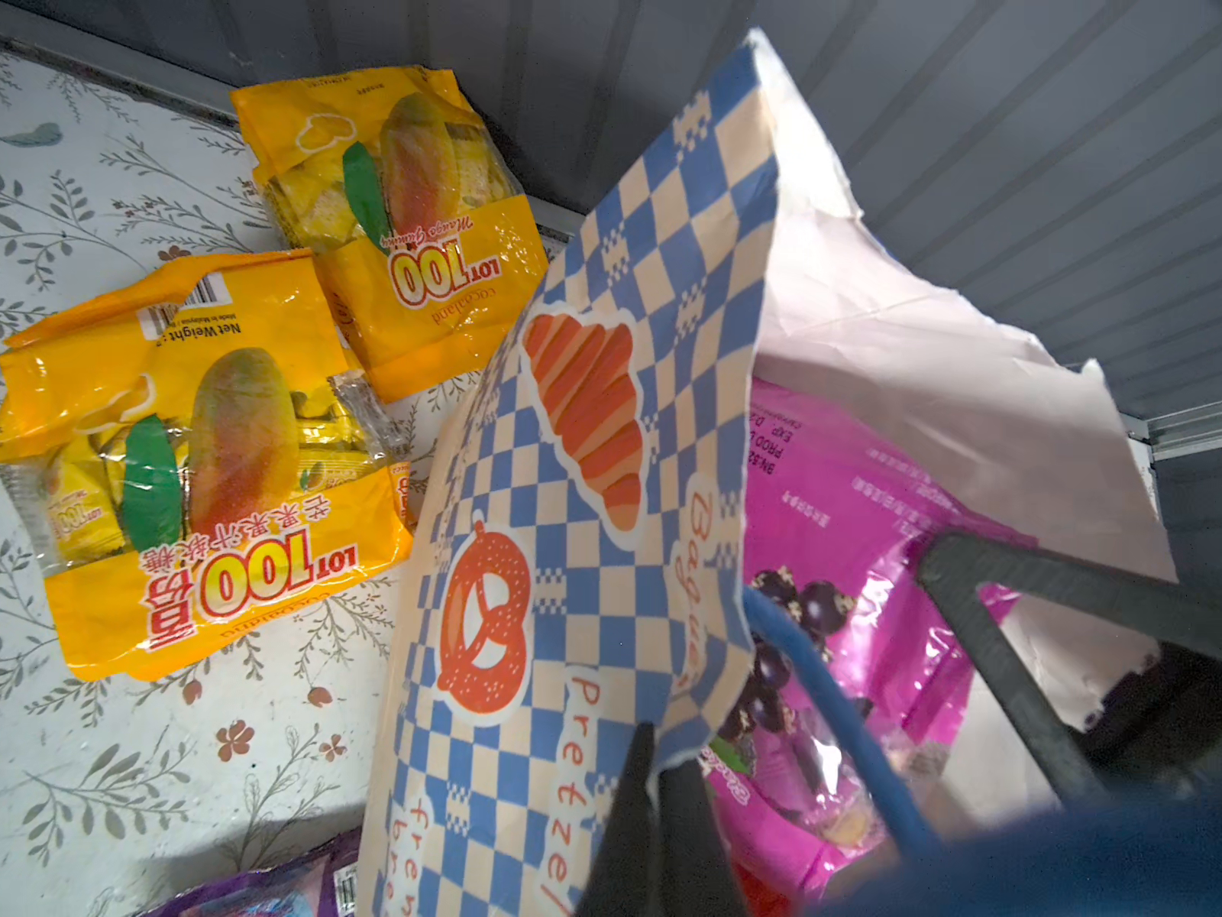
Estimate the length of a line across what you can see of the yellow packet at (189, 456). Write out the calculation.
True span ≈ 16.0 cm
Edge pixels: (115, 293), (264, 622)
Span in the image = √((264 - 115)² + (622 - 293)²) = 361 px
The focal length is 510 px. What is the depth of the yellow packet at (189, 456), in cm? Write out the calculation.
Distance = focal length × true span / span in the image = 510 × 16.0 / 361 = 22.6 cm
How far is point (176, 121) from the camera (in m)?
0.32
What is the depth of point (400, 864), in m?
0.16
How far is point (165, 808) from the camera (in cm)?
24.8
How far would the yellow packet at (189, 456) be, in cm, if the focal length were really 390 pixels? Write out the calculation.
Distance = focal length × true span / span in the image = 390 × 16.0 / 361 = 17.3 cm
